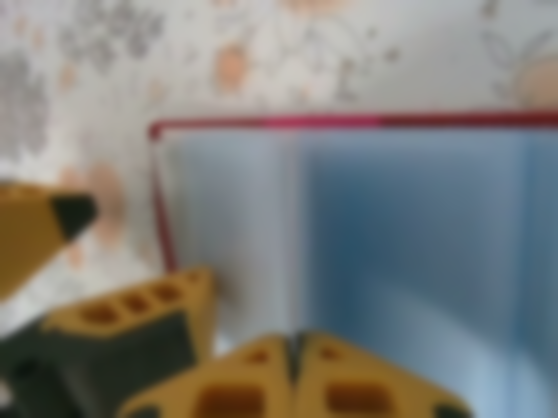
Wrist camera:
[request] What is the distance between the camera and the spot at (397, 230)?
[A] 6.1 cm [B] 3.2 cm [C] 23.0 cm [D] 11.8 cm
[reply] D
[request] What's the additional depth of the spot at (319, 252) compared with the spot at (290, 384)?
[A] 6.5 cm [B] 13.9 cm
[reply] A
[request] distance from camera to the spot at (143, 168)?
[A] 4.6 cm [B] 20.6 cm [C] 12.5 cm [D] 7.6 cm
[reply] B
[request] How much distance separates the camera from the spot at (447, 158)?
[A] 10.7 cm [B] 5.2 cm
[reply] A
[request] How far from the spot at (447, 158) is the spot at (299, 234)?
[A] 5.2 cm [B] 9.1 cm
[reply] A
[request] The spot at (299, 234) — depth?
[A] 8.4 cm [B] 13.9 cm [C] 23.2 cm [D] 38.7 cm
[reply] B
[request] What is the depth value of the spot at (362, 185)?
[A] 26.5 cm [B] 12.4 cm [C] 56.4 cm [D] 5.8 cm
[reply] B
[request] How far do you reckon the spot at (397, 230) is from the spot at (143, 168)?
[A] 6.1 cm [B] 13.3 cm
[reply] B
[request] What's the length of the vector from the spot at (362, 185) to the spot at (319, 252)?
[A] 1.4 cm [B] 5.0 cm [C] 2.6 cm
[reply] C
